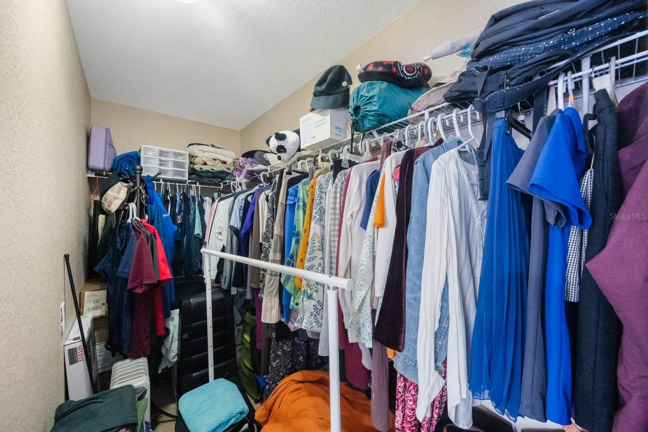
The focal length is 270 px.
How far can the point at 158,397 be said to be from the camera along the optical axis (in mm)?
2102

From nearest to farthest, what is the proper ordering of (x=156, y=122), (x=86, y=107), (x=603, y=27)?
(x=603, y=27), (x=86, y=107), (x=156, y=122)

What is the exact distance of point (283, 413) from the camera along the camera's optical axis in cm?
128

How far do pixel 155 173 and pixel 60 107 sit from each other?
1.36 meters

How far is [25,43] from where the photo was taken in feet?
2.64

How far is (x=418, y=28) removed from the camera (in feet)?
4.91

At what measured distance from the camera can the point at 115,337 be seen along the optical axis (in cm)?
174

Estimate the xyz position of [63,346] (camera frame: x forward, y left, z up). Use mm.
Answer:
(1192, 1156, -580)

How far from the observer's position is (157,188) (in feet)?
9.00

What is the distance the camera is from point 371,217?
95cm

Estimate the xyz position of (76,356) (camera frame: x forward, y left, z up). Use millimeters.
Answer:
(1230, 1134, -645)

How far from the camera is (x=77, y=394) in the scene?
1229 millimetres

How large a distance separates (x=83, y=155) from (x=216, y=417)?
2049mm

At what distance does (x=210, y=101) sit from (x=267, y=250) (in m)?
1.94

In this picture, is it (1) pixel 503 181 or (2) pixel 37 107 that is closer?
(1) pixel 503 181

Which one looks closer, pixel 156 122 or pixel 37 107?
pixel 37 107

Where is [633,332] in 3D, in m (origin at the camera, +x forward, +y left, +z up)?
(0.48, -0.55, -0.21)

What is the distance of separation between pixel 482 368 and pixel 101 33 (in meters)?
2.57

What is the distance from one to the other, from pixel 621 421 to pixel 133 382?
195 cm

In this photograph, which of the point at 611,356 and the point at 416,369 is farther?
the point at 416,369

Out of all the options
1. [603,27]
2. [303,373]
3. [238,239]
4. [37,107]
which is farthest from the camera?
[238,239]

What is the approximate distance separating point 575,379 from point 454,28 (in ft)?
4.85

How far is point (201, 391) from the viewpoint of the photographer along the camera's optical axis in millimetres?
1390
